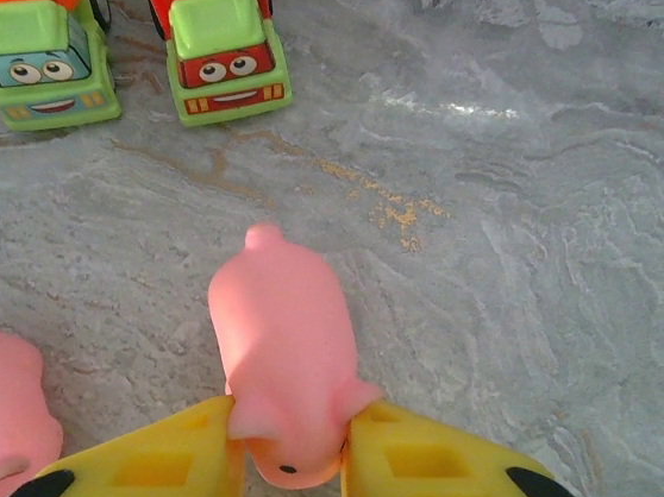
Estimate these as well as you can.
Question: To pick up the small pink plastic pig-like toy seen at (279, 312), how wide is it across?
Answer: roughly 2.6 cm

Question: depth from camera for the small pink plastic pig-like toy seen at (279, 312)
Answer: Estimated at 8.8 cm.

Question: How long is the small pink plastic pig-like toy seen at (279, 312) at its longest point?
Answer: 4.7 cm or so.

